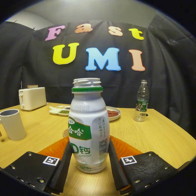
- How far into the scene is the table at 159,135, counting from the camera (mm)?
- 248 millimeters.
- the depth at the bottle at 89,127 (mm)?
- 92 millimeters.
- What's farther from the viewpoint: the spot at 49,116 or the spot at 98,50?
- The spot at 98,50.
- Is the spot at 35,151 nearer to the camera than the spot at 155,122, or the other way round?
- The spot at 35,151.
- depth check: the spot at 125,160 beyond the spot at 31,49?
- No.
